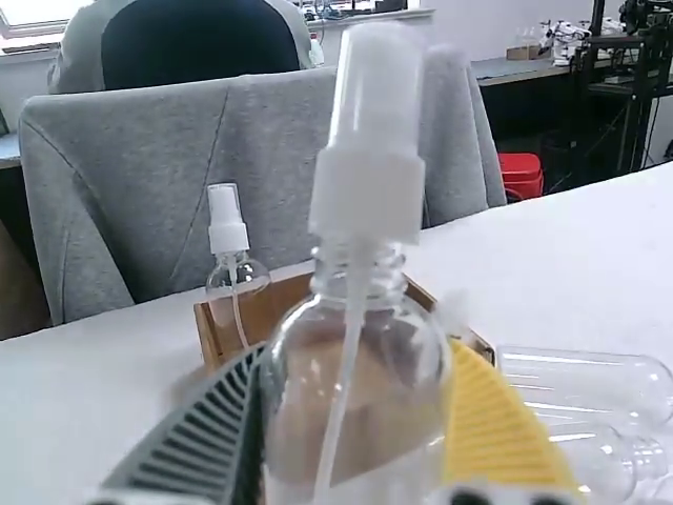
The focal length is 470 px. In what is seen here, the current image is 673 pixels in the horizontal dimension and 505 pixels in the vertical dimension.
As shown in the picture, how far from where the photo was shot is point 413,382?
12.8cm

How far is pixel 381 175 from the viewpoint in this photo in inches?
4.83

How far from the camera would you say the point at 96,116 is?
42.1cm

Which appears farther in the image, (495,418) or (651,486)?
(651,486)

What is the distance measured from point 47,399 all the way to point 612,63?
81.70 inches

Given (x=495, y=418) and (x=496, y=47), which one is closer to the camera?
(x=495, y=418)

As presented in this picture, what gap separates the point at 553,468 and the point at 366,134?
0.291 ft

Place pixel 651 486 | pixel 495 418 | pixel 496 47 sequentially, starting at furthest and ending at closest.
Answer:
pixel 496 47, pixel 651 486, pixel 495 418

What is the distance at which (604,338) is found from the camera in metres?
0.35

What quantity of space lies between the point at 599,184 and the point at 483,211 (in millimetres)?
174

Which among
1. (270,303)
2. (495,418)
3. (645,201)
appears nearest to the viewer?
(495,418)

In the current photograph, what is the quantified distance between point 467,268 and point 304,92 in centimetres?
23.1

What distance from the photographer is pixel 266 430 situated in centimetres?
13.4

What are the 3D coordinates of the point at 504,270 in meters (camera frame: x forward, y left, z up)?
(0.452, -0.159, -0.016)

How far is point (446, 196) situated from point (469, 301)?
18.8 centimetres

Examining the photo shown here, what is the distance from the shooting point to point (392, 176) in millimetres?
123

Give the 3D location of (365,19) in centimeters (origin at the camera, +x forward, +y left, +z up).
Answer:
(203.1, -11.9, 99.9)

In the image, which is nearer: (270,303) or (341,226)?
(341,226)

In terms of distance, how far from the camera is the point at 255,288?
0.31 metres

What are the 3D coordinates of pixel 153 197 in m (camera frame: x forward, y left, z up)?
(0.456, 0.177, 0.054)

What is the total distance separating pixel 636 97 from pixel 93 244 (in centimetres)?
179.5

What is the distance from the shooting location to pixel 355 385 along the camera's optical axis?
0.13m

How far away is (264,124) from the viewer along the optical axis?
0.45 meters
